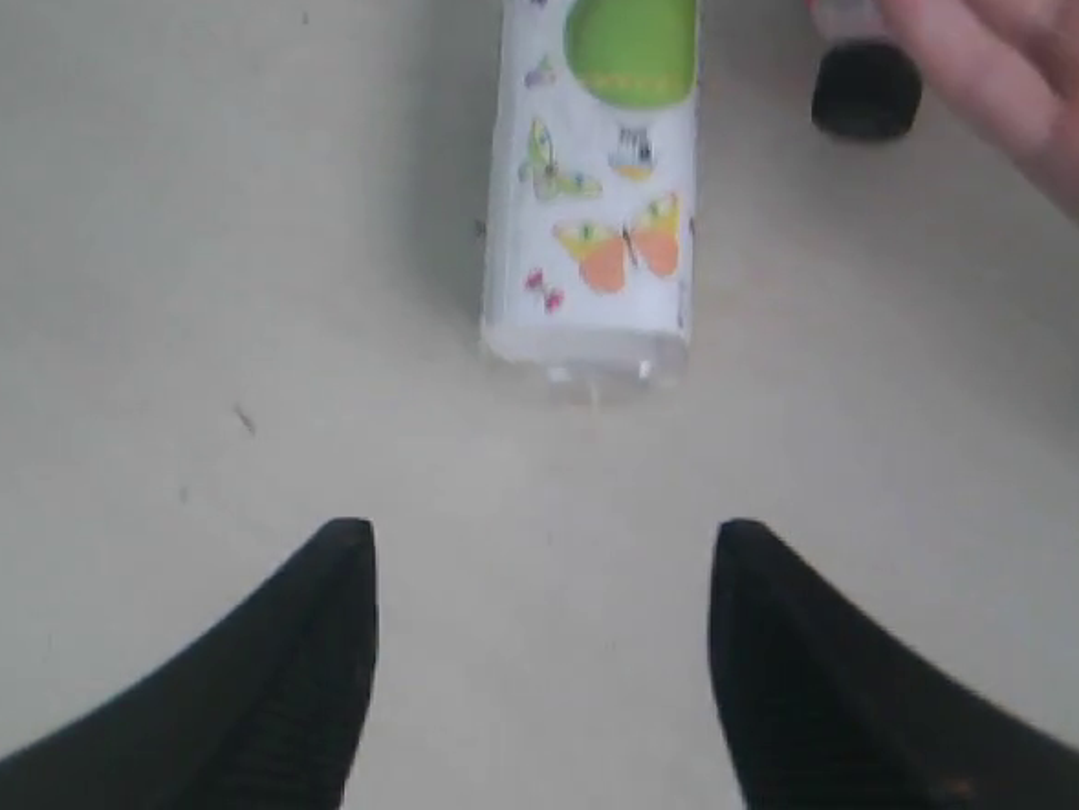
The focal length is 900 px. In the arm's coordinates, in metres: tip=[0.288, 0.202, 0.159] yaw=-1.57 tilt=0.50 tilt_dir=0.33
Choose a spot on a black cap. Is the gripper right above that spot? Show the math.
Black cap: at (867, 96)
Going straight down, the gripper lands at: (630, 503)
Gap right in the picture: about 0.069 m
Gap up in the picture: about 0.121 m
Picture right, in the arm's axes = (cos(yaw), sin(yaw)) = (cos(-1.57), sin(-1.57)) = (0.001, -1.000)
Picture up, in the arm's axes = (-sin(yaw), cos(yaw)) = (1.000, 0.001)
Move = gap right * picture right + gap up * picture up = 0.069 * (0.001, -1.000) + 0.121 * (1.000, 0.001) = (0.121, -0.069) m
Goal = tip + move = (0.288, 0.202) + (0.121, -0.069) = (0.409, 0.133) m
Distance to move = sqrt(0.121^2 + (-0.069)^2) = 0.139 m
Lined up (within 0.02 m)? 0.139 >= 0.02, so no
